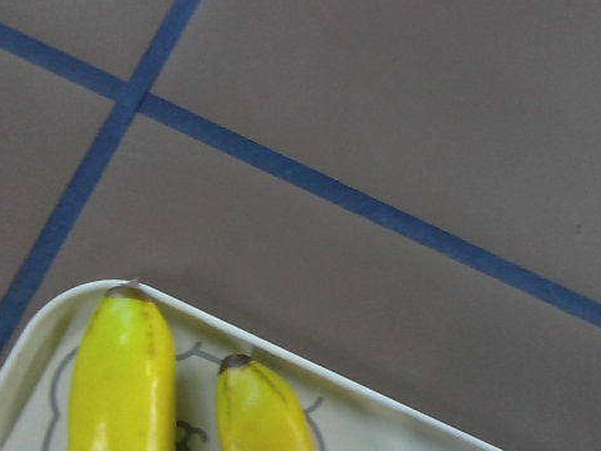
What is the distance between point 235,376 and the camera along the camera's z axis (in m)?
0.218

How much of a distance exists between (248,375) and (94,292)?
0.240ft

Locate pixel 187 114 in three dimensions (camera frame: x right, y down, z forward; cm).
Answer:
(-5.0, -4.9, 26.5)

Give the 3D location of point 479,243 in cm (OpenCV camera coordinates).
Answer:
(8.2, 0.8, 26.7)

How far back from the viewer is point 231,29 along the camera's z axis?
0.896 feet

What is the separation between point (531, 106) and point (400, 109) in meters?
0.065

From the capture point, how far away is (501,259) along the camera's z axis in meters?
0.267

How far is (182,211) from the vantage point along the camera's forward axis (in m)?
0.259

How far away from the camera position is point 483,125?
0.906ft

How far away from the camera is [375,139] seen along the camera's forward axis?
27.1 centimetres

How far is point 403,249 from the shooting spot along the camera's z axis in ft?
0.865

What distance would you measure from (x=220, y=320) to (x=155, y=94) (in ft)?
0.340

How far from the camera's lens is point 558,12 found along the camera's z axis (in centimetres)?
28.9

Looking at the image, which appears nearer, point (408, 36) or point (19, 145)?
point (19, 145)

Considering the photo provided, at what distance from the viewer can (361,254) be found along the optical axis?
26.2 centimetres

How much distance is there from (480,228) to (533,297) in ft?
0.131

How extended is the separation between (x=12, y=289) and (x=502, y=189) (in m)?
0.217

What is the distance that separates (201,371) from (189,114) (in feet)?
0.363

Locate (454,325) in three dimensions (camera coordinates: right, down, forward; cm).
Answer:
(6.9, 4.5, 26.0)
